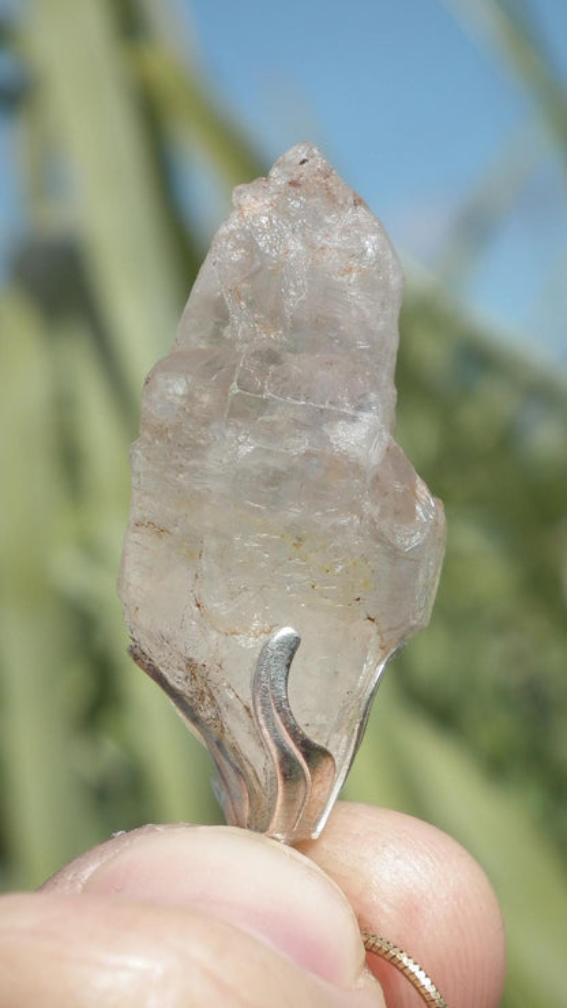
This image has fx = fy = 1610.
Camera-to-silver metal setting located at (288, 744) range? Depth: 0.093 m.
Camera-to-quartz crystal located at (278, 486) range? Depth: 0.092 m.
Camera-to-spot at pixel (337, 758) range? Depth: 0.097 m.
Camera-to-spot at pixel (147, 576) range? Depth: 0.094 m.
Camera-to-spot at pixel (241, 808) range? Depth: 0.097 m.
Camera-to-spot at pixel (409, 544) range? Depth: 0.094 m.
